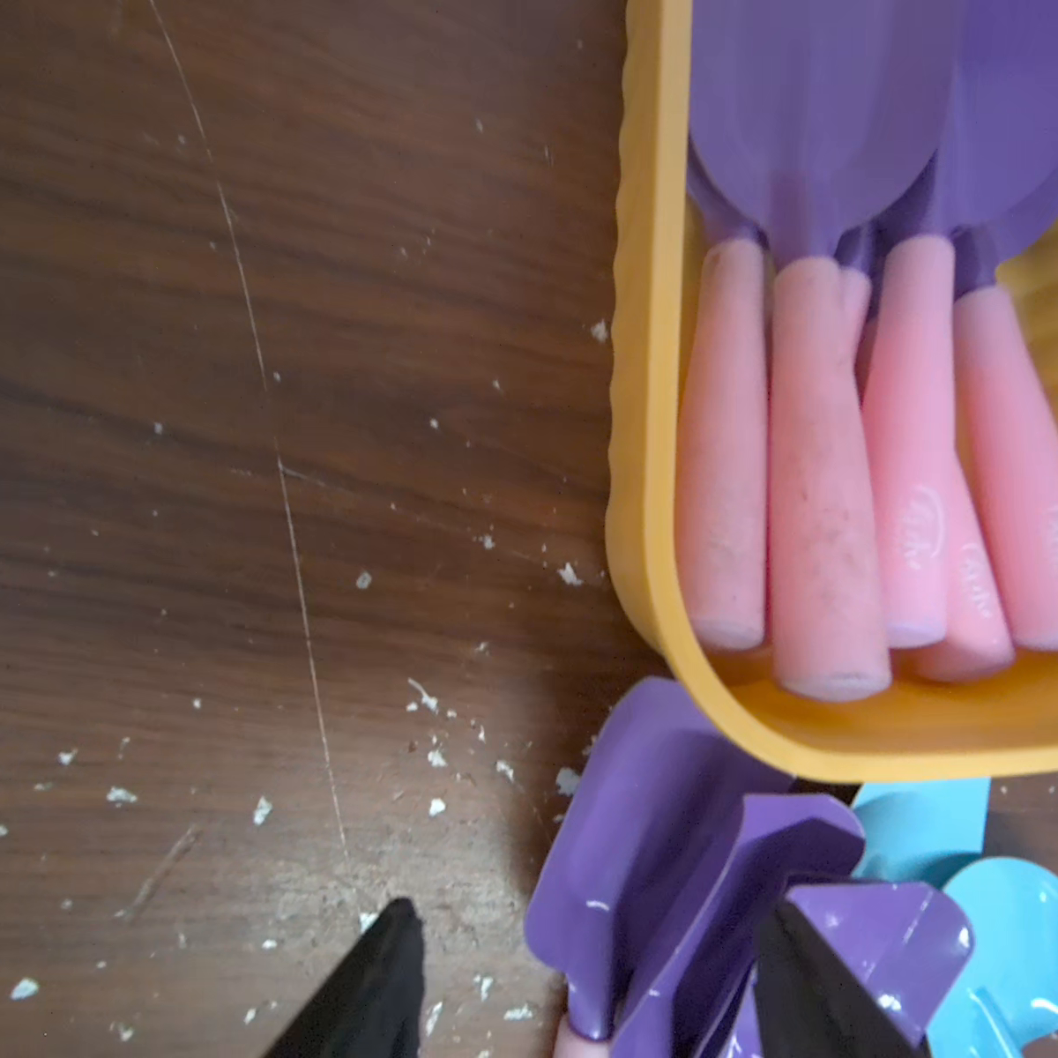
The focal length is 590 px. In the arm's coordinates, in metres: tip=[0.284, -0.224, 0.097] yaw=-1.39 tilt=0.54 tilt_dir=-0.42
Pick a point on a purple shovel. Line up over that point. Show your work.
Purple shovel: at (815, 78)
Spot straight below the gripper: (494, 733)
Gap right in the picture ≈ 0.082 m
Gap up in the picture ≈ 0.167 m
Picture right, in the arm's axes = (cos(yaw), sin(yaw)) = (cos(-1.39), sin(-1.39)) = (0.180, -0.984)
Picture up, in the arm's axes = (-sin(yaw), cos(yaw)) = (0.984, 0.180)
Move = gap right × picture right + gap up × picture up = 0.082 × (0.180, -0.984) + 0.167 × (0.984, 0.180) = (0.179, -0.051) m
Target = tip + move = (0.284, -0.224) + (0.179, -0.051) = (0.463, -0.275) m
Length of the move = √(0.179² + (-0.051)²) = 0.186 m
Lined up before the move (within 0.02 m)? 0.186 ≥ 0.02, so no
